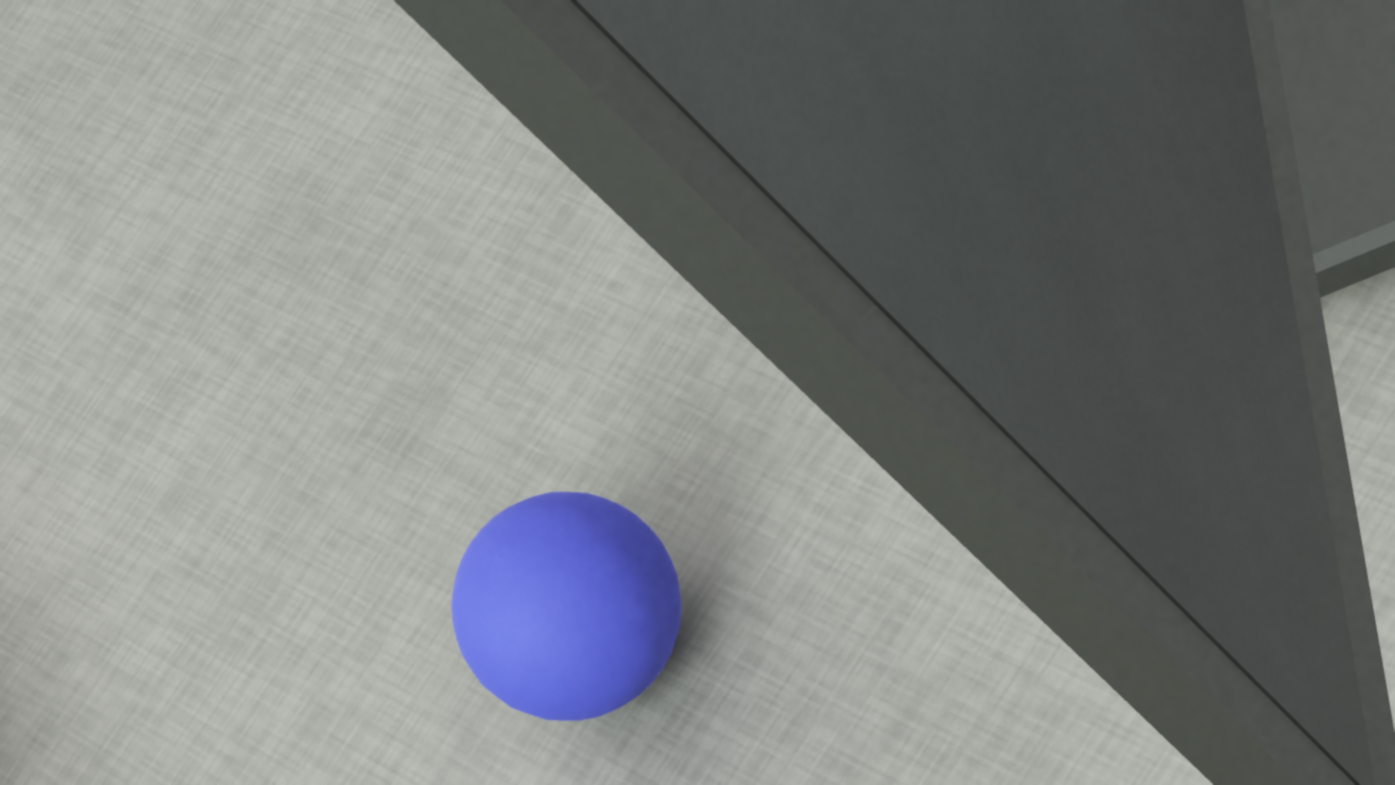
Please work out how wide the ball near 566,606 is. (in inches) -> 1.4 inches
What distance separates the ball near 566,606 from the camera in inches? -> 31.8 inches
